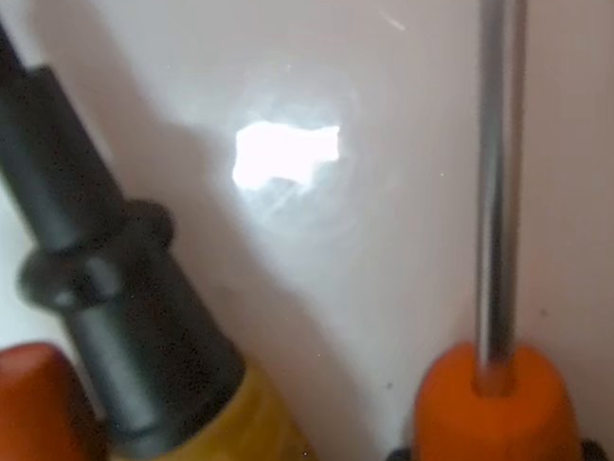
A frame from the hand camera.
<question>What's the depth to pixel (550, 135)? Use meters. A rough figure will do.</question>
<answer>around 0.08 m</answer>
<question>Distance of pixel (532, 347) from the lens? Use meters. A rough figure will do.</question>
<answer>around 0.09 m</answer>
<question>What's the distance to pixel (358, 98) from the camera position? Use meters. A rough figure will do.</question>
<answer>around 0.08 m</answer>
<question>Estimate how far from the lens pixel (101, 362) is. Use meters. A rough figure will do.</question>
<answer>around 0.09 m</answer>
